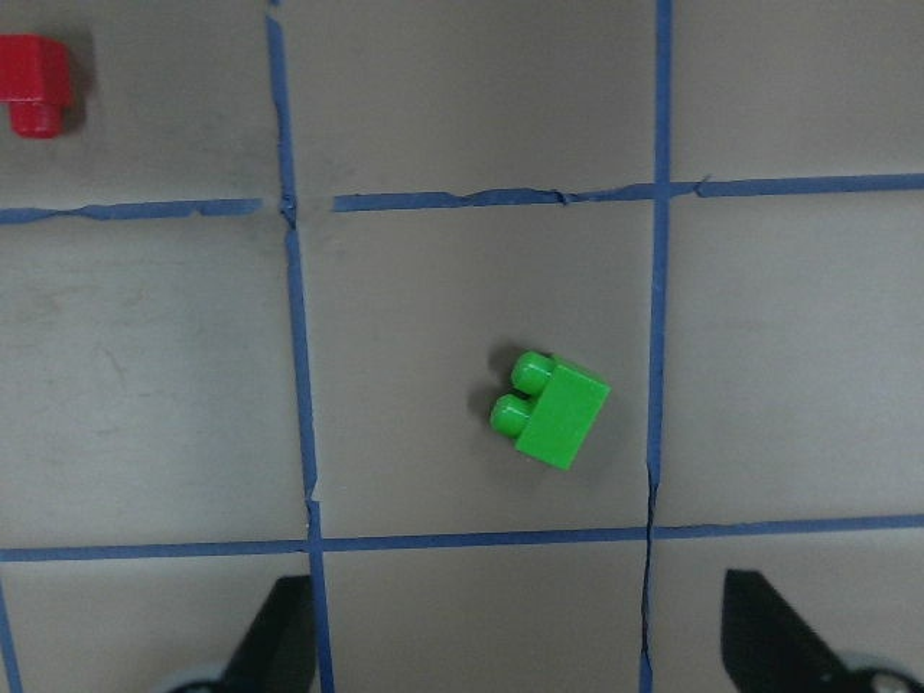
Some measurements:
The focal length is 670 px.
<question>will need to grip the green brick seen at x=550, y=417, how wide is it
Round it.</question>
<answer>About 6 centimeters.</answer>
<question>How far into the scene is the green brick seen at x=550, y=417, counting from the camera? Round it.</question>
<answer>Depth: 43 centimeters.</answer>
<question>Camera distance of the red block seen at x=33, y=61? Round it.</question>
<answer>That's 38 centimeters.</answer>
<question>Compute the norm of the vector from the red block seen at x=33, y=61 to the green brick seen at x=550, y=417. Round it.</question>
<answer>Just about 37 centimeters.</answer>
